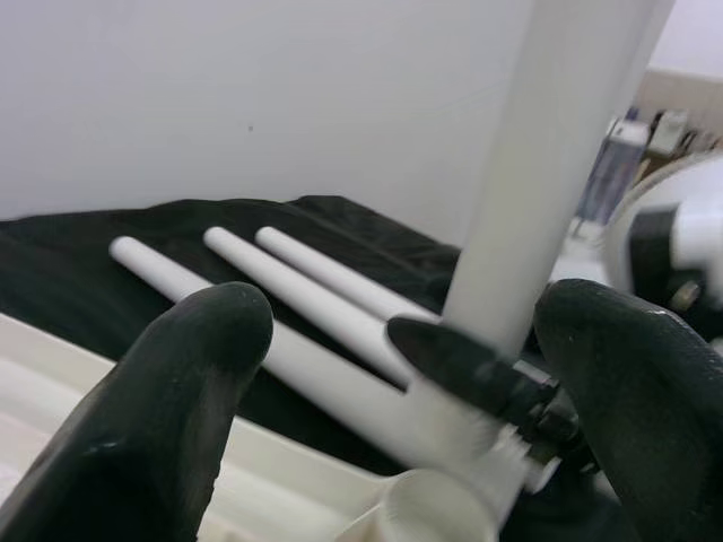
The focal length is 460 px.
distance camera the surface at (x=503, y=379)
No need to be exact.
18 centimeters
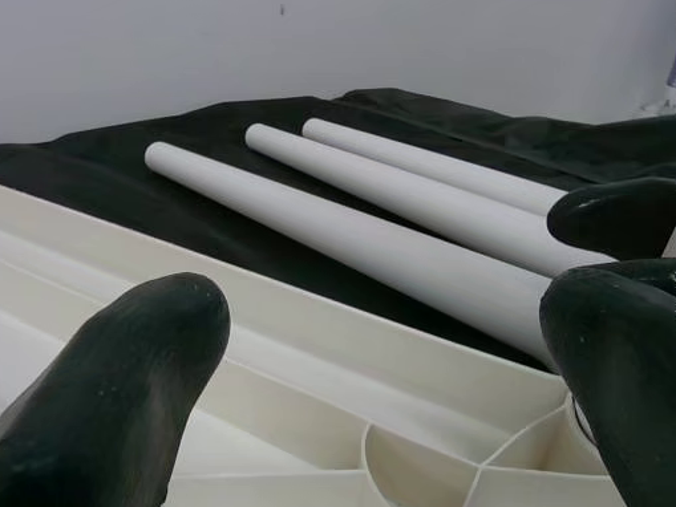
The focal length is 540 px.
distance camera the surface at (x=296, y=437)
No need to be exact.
21 centimeters
